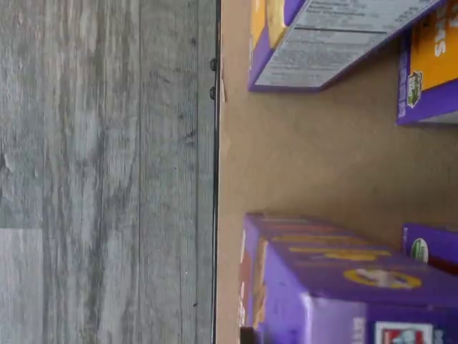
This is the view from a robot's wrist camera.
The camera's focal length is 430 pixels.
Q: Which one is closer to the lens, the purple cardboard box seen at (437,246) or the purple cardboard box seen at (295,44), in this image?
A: purple cardboard box seen at (295,44)
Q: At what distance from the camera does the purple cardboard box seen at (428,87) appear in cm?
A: 25.8
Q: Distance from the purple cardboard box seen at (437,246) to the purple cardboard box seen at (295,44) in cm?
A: 15.2
